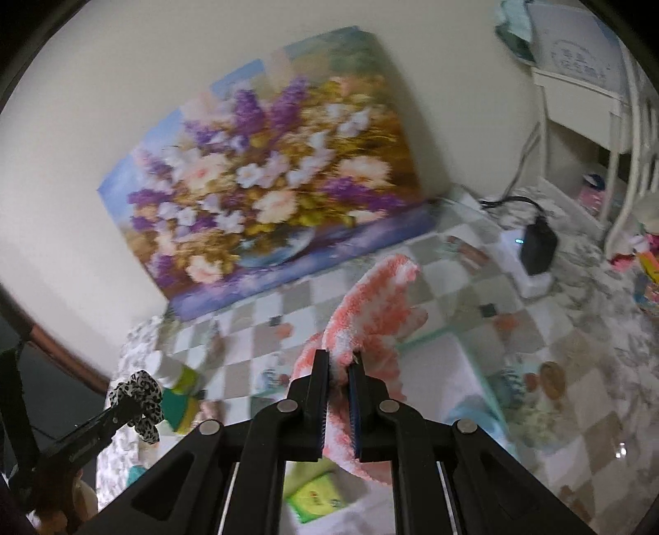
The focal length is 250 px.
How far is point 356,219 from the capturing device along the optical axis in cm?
43.1

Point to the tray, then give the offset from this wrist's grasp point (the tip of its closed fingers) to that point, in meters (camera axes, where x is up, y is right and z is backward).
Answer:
(436, 349), offset (-0.040, 0.133, -0.175)

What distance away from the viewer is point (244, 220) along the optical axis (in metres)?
0.424

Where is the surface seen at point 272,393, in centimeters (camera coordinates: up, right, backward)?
(-14.7, -8.7, -33.4)

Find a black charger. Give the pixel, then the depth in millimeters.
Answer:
(537, 244), 237 millimeters

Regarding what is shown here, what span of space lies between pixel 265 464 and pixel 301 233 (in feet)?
1.381

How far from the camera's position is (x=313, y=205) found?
41.5cm

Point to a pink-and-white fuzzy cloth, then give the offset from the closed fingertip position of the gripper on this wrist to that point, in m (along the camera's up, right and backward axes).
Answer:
(370, 304), offset (0.029, 0.019, -0.006)

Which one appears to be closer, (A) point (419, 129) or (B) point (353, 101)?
(B) point (353, 101)

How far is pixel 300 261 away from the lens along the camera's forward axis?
0.476 meters

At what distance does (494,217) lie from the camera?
0.403 meters

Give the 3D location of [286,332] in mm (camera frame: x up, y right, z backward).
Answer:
(-72, -80, -421)

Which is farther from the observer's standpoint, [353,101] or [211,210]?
[211,210]

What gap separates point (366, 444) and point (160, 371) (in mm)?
422

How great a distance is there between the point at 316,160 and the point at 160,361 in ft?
1.397

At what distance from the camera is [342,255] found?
472 millimetres

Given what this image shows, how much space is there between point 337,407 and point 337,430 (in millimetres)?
11

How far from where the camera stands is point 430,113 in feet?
1.221

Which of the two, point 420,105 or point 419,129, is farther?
point 419,129

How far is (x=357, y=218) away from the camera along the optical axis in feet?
1.410
